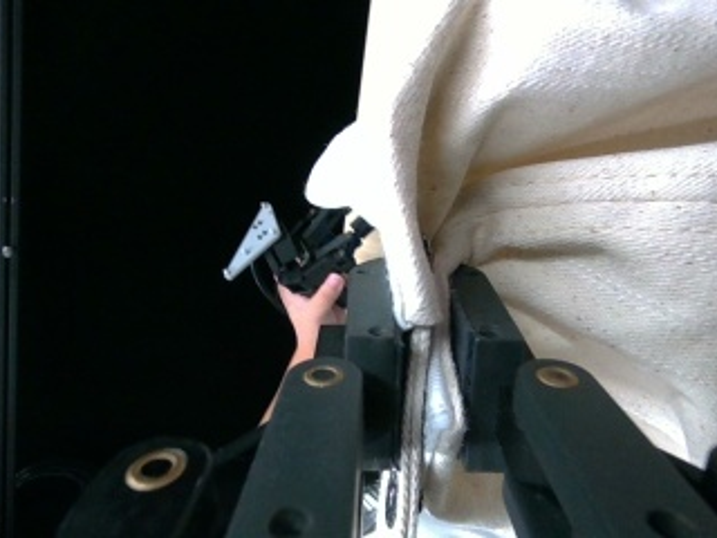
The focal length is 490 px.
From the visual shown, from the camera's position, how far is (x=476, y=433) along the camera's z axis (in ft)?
0.272

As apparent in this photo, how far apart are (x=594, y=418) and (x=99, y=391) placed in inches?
50.11

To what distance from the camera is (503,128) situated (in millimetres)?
108

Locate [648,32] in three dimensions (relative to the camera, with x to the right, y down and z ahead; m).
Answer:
(0.056, -0.046, 0.092)

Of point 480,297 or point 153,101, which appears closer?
point 480,297

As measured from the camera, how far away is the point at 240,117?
112.5 cm

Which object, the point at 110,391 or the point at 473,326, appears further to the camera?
the point at 110,391

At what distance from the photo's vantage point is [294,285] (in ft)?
1.711

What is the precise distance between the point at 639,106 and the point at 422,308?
6.5cm

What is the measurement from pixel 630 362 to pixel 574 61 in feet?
0.251

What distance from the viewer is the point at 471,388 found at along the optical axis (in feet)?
0.267

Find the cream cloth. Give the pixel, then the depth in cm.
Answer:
(615,202), 10.4 cm

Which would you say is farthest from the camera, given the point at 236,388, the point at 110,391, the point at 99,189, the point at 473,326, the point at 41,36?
the point at 236,388

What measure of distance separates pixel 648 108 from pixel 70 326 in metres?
1.188

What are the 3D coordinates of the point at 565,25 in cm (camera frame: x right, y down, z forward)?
(4.0, -4.7, 9.3)

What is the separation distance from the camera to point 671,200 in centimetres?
10.2

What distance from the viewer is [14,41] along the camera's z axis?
2.914 feet

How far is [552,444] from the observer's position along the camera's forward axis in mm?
61
